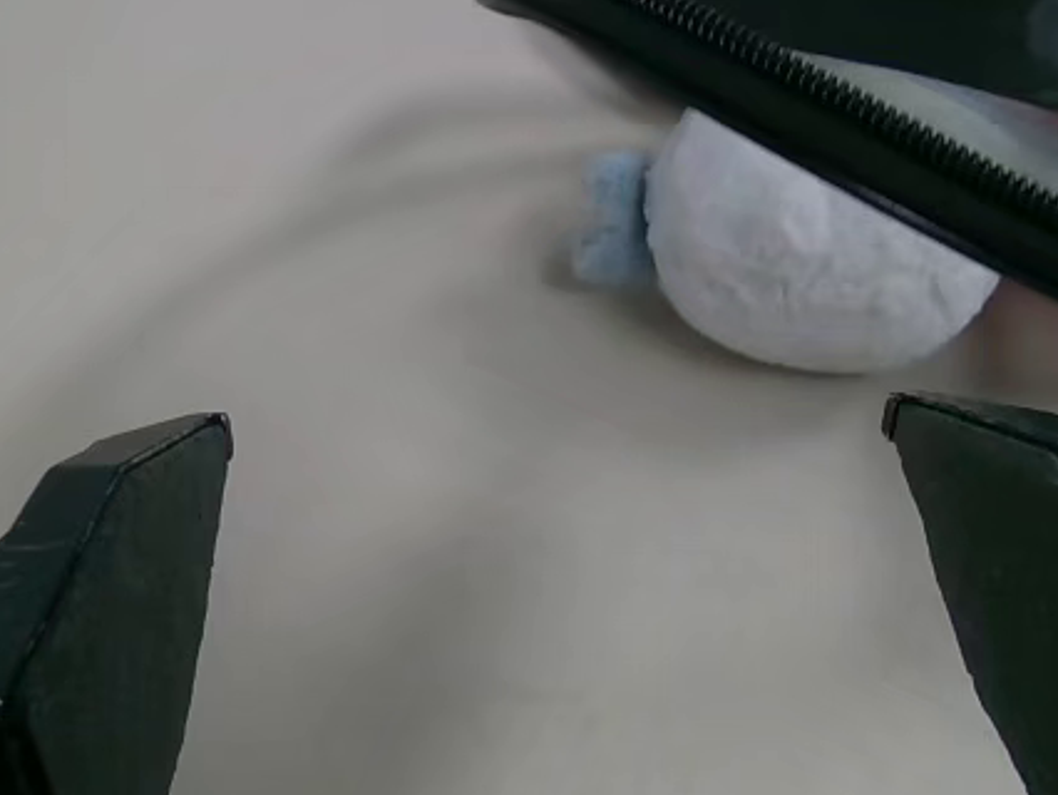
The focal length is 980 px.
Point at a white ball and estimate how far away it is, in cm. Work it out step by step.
Location: (795, 274)
Opposite edges: (646, 193), (933, 350)
Apparent span = sqrt((933 - 646)^2 + (350 - 193)^2) = 327 px
Real span: about 5.9 cm
Depth = focal length * real span / apparent span = 980 * 5.9 / 327 = 17.7 cm
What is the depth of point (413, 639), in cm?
16.9
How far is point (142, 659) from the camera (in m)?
0.076
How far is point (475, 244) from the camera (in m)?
0.236
